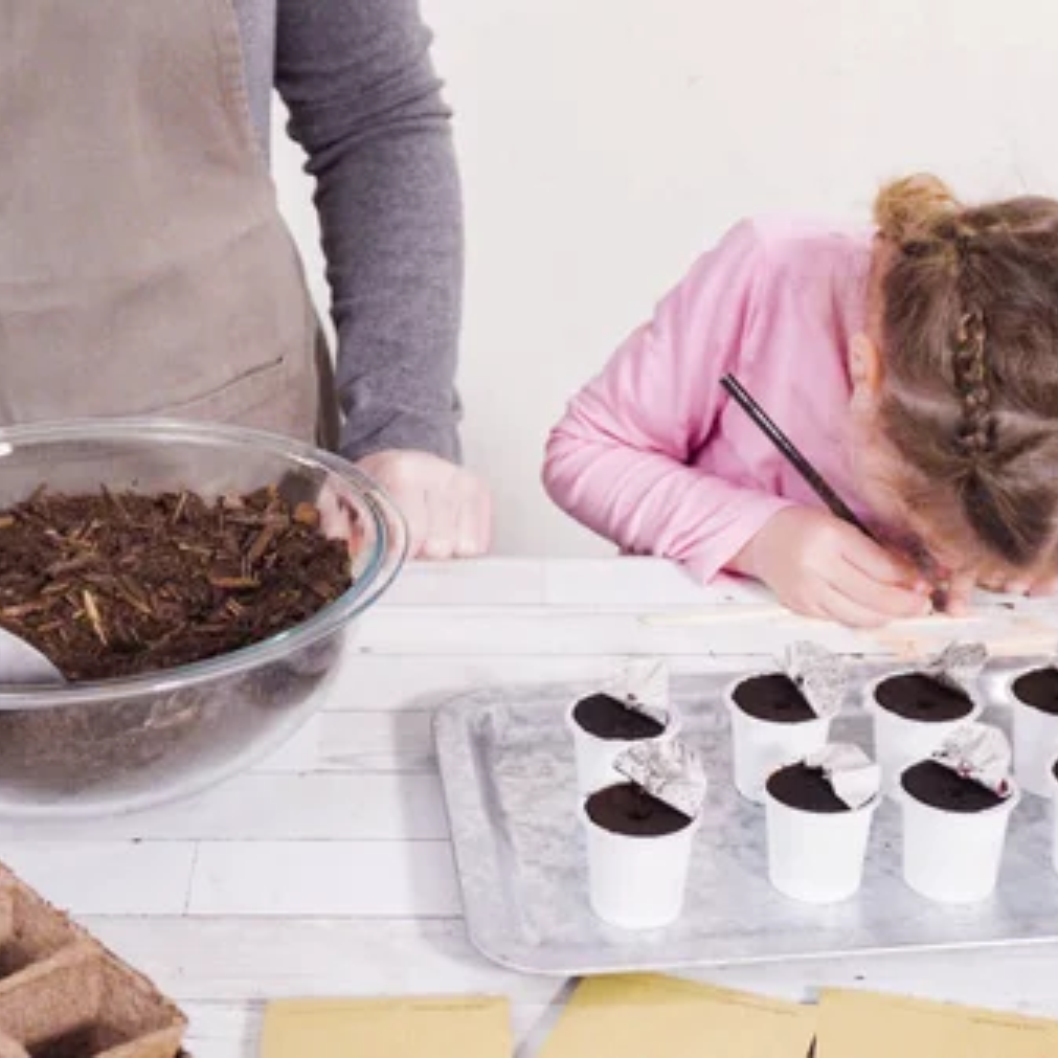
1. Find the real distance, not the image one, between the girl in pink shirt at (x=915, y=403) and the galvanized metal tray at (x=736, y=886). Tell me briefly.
Straight line: 38.4 centimeters.
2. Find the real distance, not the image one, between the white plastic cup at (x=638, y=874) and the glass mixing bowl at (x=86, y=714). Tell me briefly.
Straight line: 23.2 centimeters.
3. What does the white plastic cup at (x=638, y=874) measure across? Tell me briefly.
About 5.2 centimeters, judging by the image.
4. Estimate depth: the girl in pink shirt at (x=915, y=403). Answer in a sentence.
The girl in pink shirt at (x=915, y=403) sits about 144.8 centimeters away.
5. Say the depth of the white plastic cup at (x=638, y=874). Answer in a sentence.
It's roughly 111.4 centimeters from the lens.
